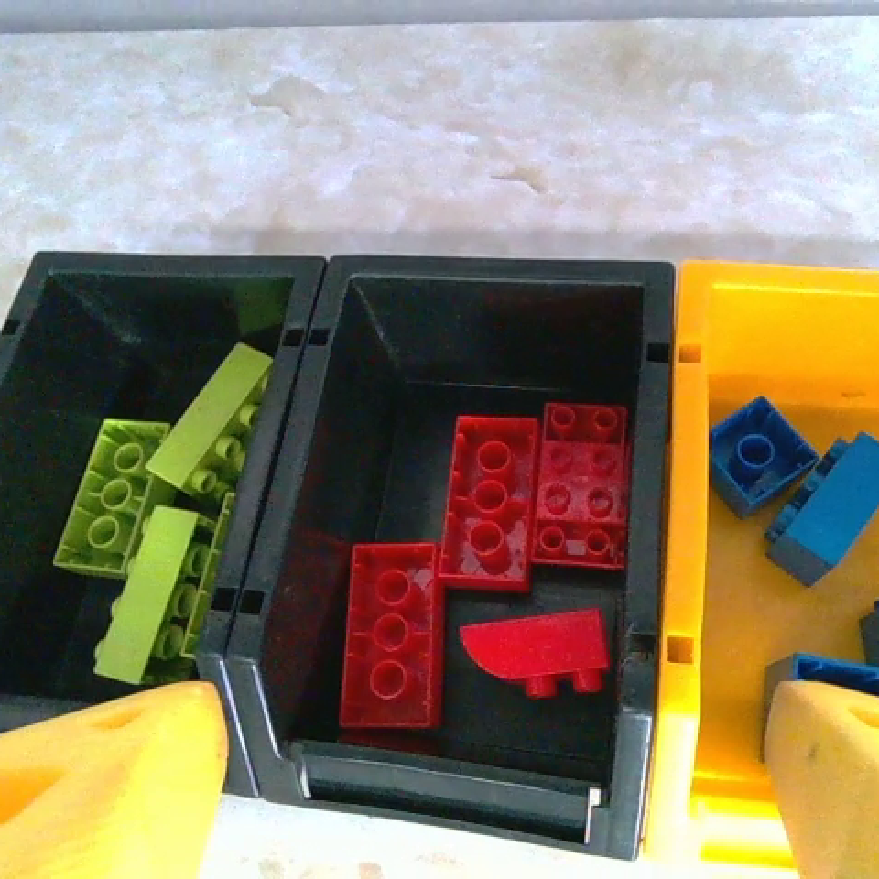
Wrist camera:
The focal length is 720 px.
If the black bin located at (422, 343) were picked up and set down at the blue lego located at (856, 475), it would have traveled across the image to the right.
Sliding the black bin located at (422, 343) over to the blue lego located at (856, 475) would move it in the image in this vertical direction: down.
